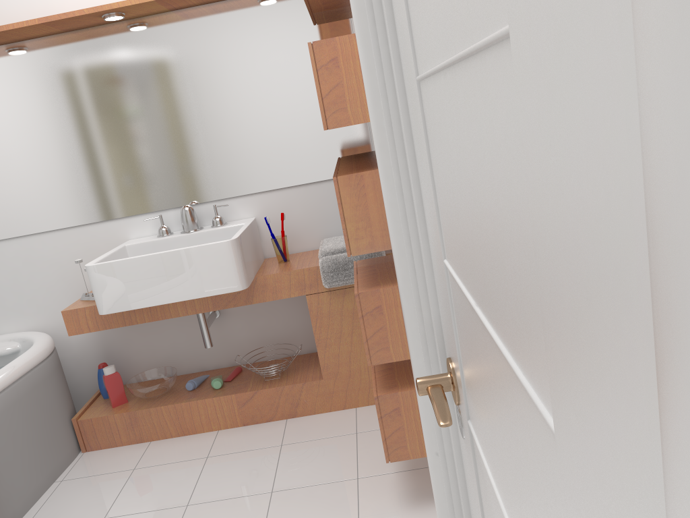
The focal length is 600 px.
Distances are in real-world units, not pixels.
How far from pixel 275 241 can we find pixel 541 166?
2.58 metres

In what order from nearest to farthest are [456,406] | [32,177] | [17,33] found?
[456,406], [17,33], [32,177]

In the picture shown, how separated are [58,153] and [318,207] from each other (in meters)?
1.28

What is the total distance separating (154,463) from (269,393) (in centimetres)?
58

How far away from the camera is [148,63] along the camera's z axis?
2.79 metres

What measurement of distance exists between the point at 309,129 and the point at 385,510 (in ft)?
5.63

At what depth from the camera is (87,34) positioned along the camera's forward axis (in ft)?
9.08

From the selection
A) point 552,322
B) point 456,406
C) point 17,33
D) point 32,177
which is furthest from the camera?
point 32,177

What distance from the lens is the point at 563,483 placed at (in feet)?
1.05

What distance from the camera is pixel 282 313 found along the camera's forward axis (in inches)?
121

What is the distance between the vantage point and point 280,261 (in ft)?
9.31

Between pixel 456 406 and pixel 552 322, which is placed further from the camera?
pixel 456 406

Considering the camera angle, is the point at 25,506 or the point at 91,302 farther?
the point at 91,302

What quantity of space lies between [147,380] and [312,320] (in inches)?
39.1

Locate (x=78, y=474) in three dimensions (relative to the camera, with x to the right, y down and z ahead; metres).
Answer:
(-1.20, 0.97, 2.69)

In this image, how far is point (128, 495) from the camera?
2.44 metres

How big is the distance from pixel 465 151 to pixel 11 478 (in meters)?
2.60

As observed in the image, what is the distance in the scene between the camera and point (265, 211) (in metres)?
2.96

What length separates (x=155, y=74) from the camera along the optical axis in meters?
2.81

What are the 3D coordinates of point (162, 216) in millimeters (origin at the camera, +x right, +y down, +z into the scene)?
(-906, -209, 2971)

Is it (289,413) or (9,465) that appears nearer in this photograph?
(9,465)

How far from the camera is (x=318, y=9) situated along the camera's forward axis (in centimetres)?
213

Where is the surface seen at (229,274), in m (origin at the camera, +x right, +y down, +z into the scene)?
(-0.48, 0.06, 2.47)
